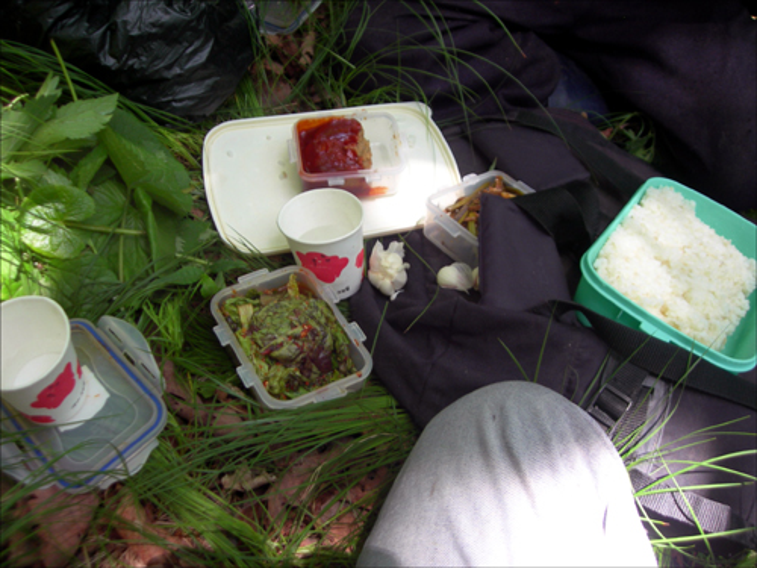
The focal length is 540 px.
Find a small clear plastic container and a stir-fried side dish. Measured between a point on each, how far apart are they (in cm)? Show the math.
Small clear plastic container: pixel (247, 364), depth ≈ 38.6 cm
Stir-fried side dish: pixel (289, 338), depth ≈ 39.5 cm
Gap in the image plane ≈ 3.4 cm
Depth gap = 39.5 - 38.6 = 0.9 cm
Distance = sqrt(gap in the image plane^2 + depth gap^2) = sqrt(3.4^2 + 0.9^2) = 3.5 cm
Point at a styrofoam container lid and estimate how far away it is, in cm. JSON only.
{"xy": [276, 179], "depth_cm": 51.0}
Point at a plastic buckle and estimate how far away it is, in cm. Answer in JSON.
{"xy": [610, 406], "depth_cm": 38.4}
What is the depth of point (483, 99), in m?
0.583
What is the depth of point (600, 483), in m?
0.326
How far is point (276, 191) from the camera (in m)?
0.503
